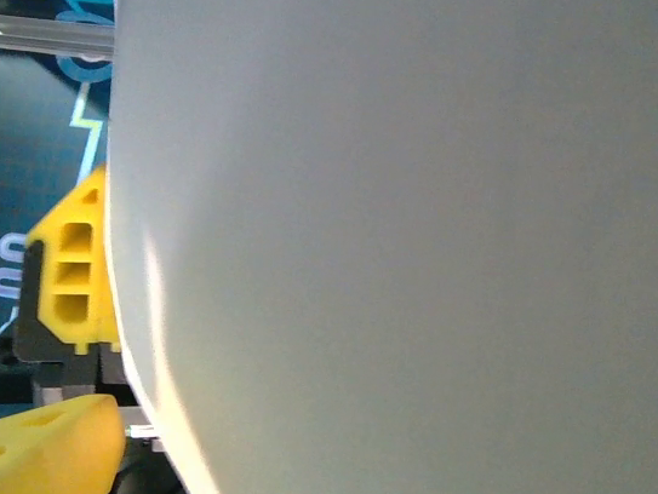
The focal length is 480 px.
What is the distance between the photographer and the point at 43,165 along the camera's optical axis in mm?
748

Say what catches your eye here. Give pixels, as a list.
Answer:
- letter (436,239)

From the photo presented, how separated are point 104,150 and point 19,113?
0.521 ft

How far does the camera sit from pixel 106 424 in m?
0.09

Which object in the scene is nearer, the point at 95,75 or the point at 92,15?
the point at 92,15

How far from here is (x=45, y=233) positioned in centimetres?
15.7

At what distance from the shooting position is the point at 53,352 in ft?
0.51

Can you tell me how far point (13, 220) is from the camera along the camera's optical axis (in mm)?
738

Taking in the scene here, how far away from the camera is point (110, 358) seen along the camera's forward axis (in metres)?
0.16

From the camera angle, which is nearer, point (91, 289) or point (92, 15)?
point (91, 289)

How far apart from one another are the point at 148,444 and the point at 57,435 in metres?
0.11

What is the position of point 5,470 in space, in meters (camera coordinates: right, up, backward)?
(-0.044, -0.031, -0.066)

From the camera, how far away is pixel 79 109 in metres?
0.76

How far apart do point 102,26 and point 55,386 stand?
0.75 meters

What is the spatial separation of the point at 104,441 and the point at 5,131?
2.791ft

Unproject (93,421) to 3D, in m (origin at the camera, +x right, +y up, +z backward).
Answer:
(-0.042, -0.031, -0.085)

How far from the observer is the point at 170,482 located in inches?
7.30
